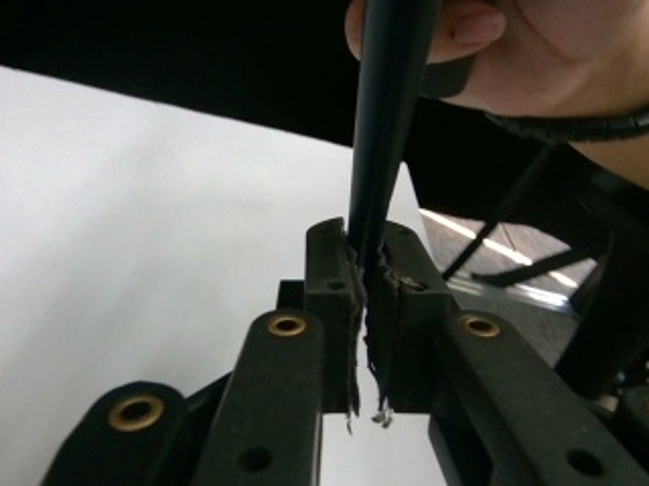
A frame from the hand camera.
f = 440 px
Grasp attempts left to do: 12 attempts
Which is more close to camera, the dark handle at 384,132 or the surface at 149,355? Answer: dark handle at 384,132
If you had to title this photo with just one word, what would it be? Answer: Grip
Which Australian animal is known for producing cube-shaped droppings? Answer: The wombat
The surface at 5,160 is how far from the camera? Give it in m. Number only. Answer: 0.296
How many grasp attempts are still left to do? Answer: There are 12 grasp attempts left to do.
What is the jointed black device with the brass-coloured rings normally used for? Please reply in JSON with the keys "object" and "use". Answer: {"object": "gripper", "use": "grasping and holding objects"}
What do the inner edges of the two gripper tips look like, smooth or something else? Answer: They look ragged and torn, with frayed bits hanging down.
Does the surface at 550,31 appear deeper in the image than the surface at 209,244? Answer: No.
